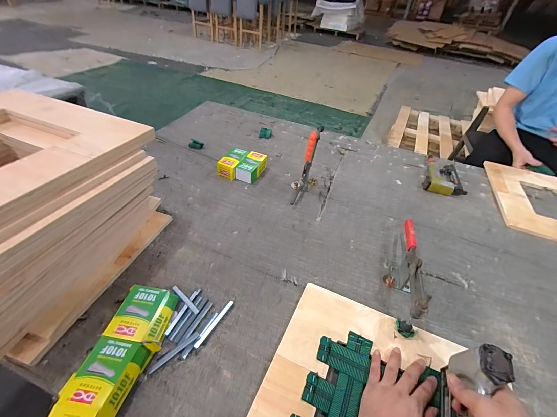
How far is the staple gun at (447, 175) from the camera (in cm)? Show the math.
Opposite edges: (422, 185), (462, 185)
Real size ~ 15.5 cm
Size in the image = 462 - 422 = 40 px
Focal length ~ 270 px
Distance = focal length * real size / size in the image = 270 * 15.5 / 40 = 104.6 cm
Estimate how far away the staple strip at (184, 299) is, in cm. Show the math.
Opposite edges: (173, 286), (198, 313)
Real size ~ 8.0 cm
Size in the image = sqrt((198 - 173)**2 + (313 - 286)**2) = 37 px
Distance = focal length * real size / size in the image = 270 * 8.0 / 37 = 58.4 cm
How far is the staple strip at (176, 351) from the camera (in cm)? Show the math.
Opposite edges: (146, 372), (199, 334)
Real size ~ 12.3 cm
Size in the image = sqrt((199 - 146)**2 + (372 - 334)**2) = 65 px
Distance = focal length * real size / size in the image = 270 * 12.3 / 65 = 51.1 cm
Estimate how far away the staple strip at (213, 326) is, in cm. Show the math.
Opposite edges: (232, 301), (194, 348)
Real size ~ 12.7 cm
Size in the image = sqrt((232 - 194)**2 + (348 - 301)**2) = 60 px
Distance = focal length * real size / size in the image = 270 * 12.7 / 60 = 57.1 cm
